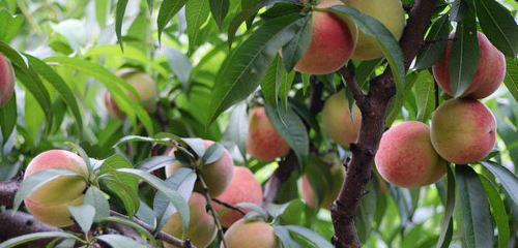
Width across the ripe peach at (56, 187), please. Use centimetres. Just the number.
7.1

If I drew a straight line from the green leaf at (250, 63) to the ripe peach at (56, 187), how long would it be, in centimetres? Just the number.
22.2

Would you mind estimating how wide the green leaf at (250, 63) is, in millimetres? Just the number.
34

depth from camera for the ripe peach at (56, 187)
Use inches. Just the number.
44.9

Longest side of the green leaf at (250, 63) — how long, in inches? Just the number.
4.8

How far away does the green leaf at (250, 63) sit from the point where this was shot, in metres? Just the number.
1.077

